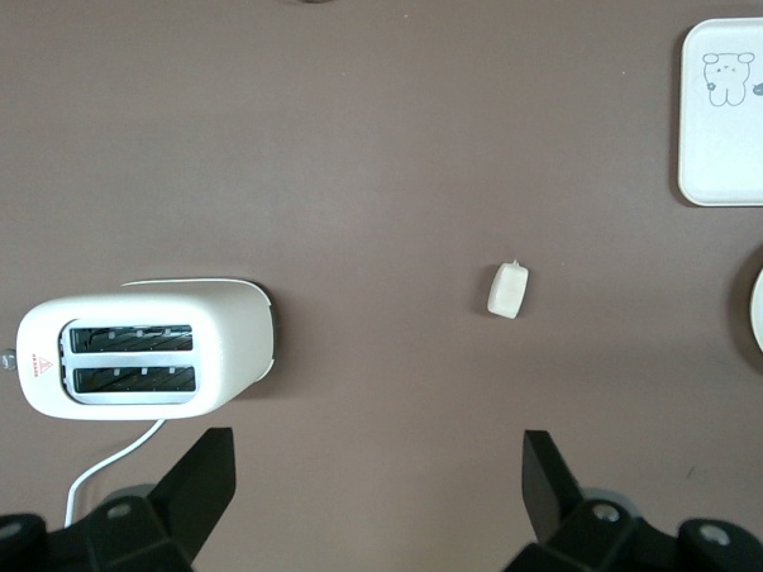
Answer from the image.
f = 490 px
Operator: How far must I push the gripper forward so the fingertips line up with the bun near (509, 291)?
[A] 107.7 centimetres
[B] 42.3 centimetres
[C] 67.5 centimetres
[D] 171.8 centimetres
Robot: [B]
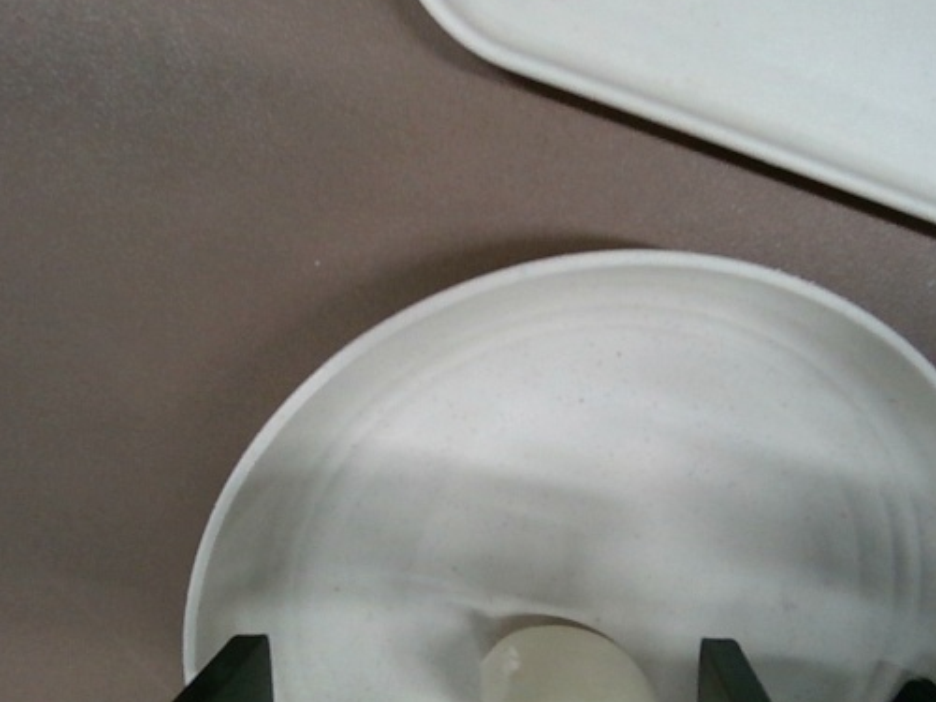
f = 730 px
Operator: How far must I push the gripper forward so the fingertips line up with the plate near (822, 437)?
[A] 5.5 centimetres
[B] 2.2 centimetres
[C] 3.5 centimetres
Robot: [B]
